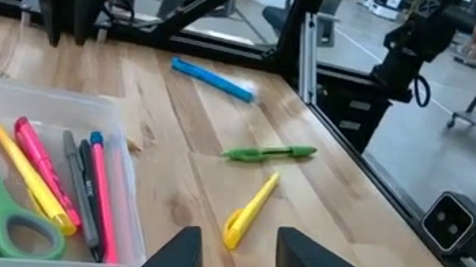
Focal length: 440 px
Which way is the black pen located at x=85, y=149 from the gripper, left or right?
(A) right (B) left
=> B
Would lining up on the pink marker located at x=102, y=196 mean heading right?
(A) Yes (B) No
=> B
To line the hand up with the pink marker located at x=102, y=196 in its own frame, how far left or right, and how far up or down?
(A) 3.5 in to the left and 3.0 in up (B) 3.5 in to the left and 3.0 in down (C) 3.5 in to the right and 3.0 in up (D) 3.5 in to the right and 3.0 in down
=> B
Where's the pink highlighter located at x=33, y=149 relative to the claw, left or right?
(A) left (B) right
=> A
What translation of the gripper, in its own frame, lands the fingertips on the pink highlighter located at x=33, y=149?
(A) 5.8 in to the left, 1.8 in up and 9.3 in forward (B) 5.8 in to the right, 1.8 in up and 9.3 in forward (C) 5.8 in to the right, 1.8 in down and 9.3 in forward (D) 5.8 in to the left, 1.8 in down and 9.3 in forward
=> D
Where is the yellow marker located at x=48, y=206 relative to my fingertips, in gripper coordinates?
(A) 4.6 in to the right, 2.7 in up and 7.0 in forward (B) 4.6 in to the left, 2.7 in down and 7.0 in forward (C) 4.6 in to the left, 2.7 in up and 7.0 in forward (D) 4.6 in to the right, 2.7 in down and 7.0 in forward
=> B
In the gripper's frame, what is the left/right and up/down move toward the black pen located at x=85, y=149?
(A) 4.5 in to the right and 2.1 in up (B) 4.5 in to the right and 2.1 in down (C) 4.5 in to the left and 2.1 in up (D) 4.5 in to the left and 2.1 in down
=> D
